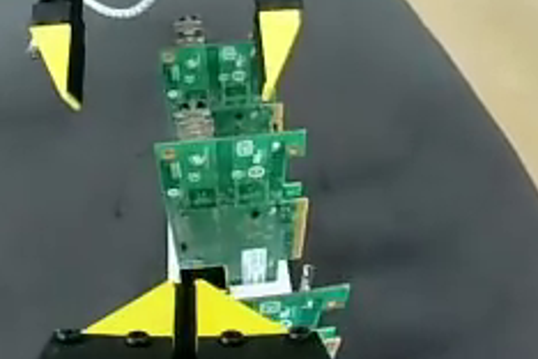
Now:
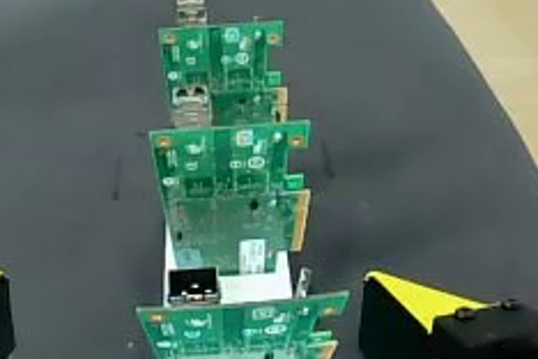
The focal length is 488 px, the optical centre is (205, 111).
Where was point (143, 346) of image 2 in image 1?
hidden
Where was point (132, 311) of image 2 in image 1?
hidden
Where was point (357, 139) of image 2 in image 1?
[352, 153]
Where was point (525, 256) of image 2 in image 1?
[520, 258]
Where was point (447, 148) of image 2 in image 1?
[439, 158]
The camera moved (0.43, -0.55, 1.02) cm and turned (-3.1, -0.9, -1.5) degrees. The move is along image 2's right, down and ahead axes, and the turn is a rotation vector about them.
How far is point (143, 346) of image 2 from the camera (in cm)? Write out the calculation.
Match in image 1: hidden, so can't triangulate
Depth ≈ 26.7 cm
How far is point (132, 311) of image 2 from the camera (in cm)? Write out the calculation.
Match in image 1: hidden, so can't triangulate
Depth ≈ 28.6 cm
